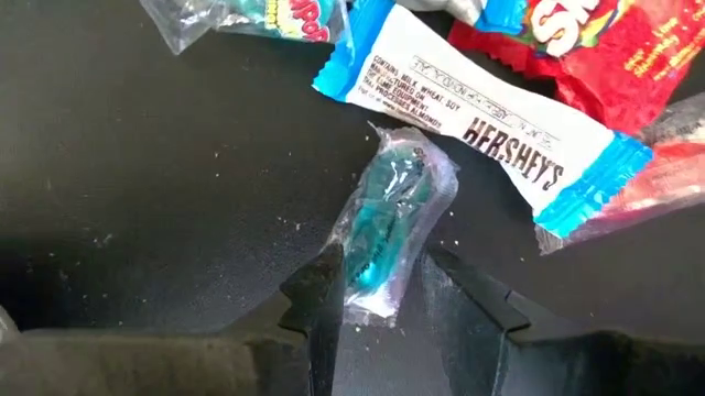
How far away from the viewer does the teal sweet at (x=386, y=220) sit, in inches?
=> About 4.4in from the camera.
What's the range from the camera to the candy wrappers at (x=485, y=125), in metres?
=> Close to 0.096m.
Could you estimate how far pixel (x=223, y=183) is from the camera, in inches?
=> Close to 4.6in.
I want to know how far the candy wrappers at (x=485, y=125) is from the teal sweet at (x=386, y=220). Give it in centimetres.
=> 4.0cm or so.
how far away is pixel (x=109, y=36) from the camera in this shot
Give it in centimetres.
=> Roughly 11.0cm.
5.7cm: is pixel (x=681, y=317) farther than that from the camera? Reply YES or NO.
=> YES
